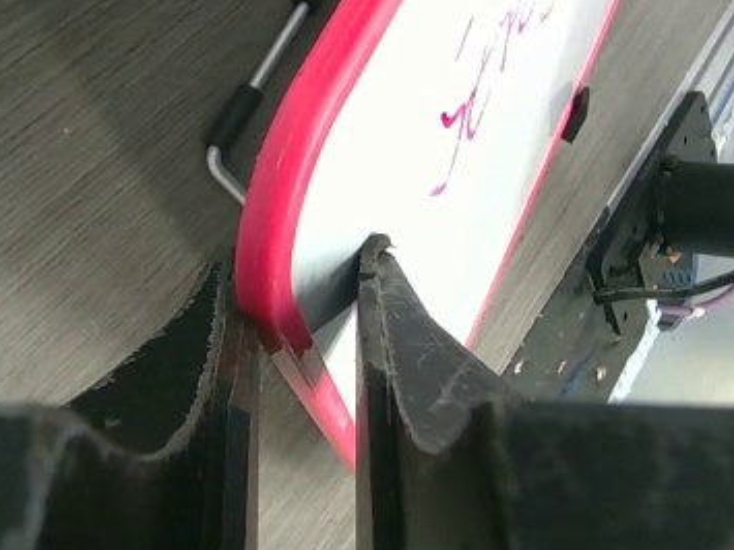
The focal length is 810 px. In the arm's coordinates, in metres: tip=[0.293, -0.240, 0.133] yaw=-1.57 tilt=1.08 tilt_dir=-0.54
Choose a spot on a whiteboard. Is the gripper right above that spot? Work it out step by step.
Whiteboard: at (418, 120)
Spot straight below the gripper: (17, 223)
Gap right in the picture ≈ 0.014 m
Gap up in the picture ≈ 0.026 m
Picture right, in the arm's axes = (cos(yaw), sin(yaw)) = (cos(-1.57), sin(-1.57)) = (0.001, -1.000)
Picture up, in the arm's axes = (-sin(yaw), cos(yaw)) = (1.000, 0.001)
Move = gap right · picture right + gap up · picture up = 0.014 · (0.001, -1.000) + 0.026 · (1.000, 0.001) = (0.026, -0.014) m
Goal = tip + move = (0.293, -0.240) + (0.026, -0.014) = (0.319, -0.254) m
Distance to move = √(0.026² + (-0.014)²) = 0.030 m
Lined up (within 0.02 m)? 0.030 ≥ 0.02, so no
